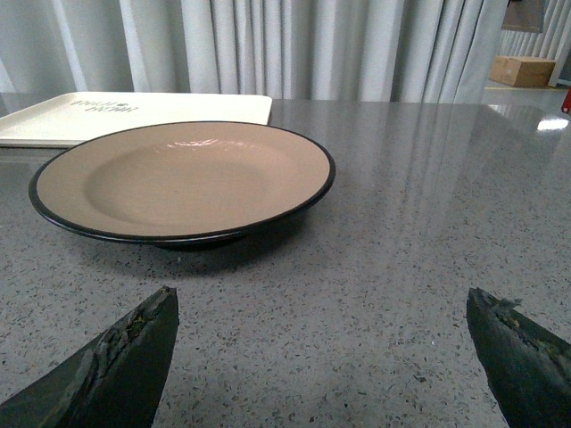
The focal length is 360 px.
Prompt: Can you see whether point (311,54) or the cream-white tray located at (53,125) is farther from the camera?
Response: Point (311,54)

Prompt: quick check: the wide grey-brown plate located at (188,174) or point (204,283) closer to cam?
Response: Point (204,283)

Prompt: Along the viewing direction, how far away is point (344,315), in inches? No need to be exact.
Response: 8 inches

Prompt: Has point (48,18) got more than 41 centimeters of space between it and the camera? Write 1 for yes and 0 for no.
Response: 1

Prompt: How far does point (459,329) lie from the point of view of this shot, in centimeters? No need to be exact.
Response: 20 centimeters

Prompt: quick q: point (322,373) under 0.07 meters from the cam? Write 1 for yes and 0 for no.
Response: 0

